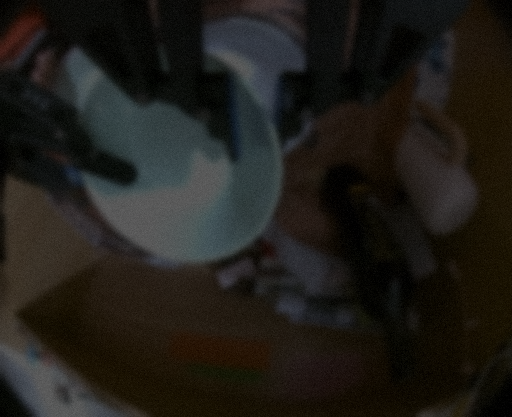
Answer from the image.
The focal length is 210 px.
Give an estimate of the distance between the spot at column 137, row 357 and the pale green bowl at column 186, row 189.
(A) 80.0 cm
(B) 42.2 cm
B
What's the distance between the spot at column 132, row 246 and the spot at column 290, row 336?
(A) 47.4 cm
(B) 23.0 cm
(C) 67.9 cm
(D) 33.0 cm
A
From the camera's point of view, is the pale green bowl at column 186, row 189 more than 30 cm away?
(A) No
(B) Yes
A
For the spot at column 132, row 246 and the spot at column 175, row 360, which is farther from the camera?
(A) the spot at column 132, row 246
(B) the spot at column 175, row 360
A
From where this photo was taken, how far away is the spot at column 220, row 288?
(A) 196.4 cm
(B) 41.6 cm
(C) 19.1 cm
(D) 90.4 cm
B
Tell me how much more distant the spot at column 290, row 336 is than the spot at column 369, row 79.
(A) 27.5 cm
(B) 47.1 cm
A
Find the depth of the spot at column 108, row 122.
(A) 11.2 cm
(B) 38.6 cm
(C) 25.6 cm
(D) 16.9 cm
A
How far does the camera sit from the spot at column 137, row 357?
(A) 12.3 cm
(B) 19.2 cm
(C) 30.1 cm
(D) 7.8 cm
C
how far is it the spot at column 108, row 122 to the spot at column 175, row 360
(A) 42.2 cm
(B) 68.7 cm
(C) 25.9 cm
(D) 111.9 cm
A
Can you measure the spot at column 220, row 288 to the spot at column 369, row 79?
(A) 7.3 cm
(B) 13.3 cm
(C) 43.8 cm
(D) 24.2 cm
C
